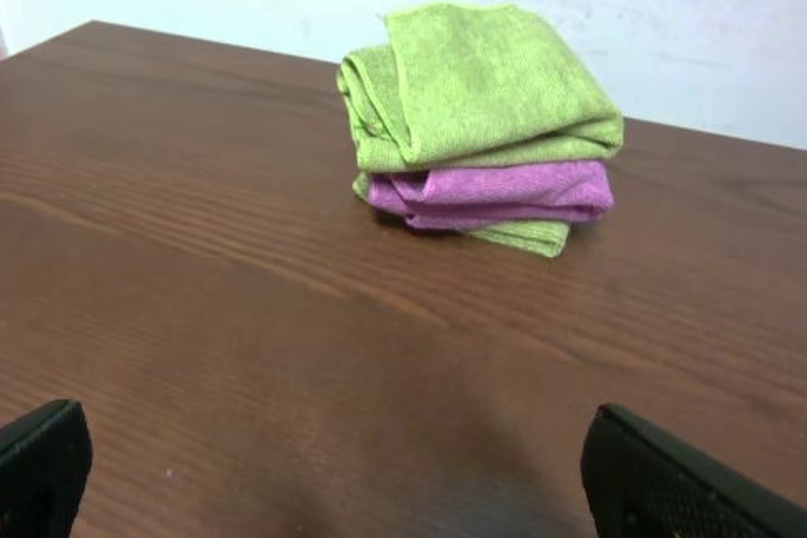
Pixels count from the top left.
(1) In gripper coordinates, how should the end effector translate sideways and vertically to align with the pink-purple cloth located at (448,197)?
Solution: The alignment correction needed for the pink-purple cloth located at (448,197) in the tool frame is 7 cm to the right and 5 cm down.
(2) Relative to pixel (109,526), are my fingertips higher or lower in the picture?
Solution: The fingertips are higher in the picture.
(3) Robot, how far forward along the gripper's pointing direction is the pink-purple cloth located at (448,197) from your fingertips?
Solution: The axial distance from the jaws to the pink-purple cloth is 23 cm.
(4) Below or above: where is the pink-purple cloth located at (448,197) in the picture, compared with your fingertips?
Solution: The pink-purple cloth located at (448,197) appears above the fingertips in the picture.
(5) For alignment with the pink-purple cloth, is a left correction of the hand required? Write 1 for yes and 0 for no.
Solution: 0
